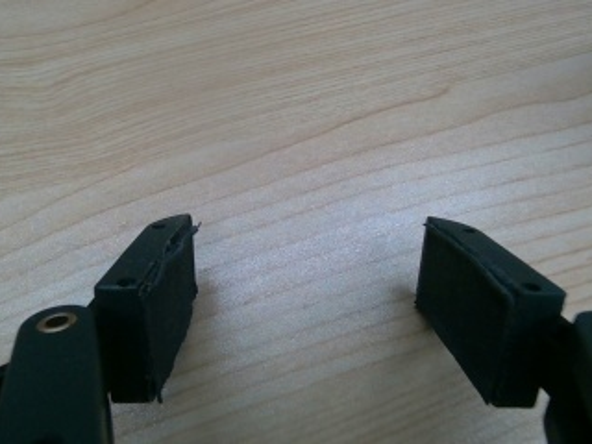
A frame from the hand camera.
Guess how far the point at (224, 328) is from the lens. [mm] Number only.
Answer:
103
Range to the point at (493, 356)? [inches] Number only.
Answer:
3
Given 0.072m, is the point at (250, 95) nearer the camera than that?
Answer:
no
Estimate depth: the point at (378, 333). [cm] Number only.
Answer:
11
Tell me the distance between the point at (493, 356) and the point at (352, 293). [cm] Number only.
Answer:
5
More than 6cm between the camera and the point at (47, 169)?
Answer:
yes
